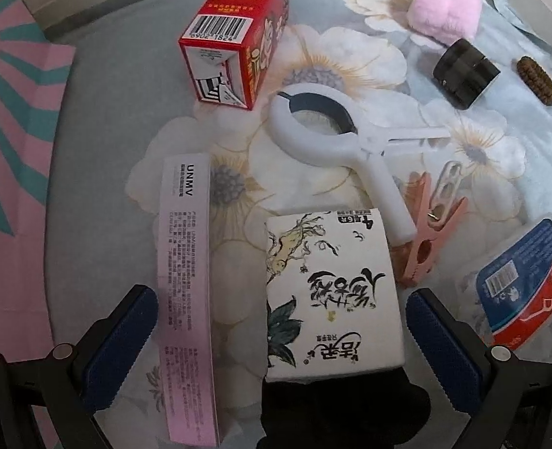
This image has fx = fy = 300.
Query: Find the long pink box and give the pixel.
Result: (186, 296)
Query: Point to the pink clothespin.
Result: (428, 233)
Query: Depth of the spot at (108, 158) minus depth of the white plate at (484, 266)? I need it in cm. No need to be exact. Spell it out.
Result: no white plate in this image
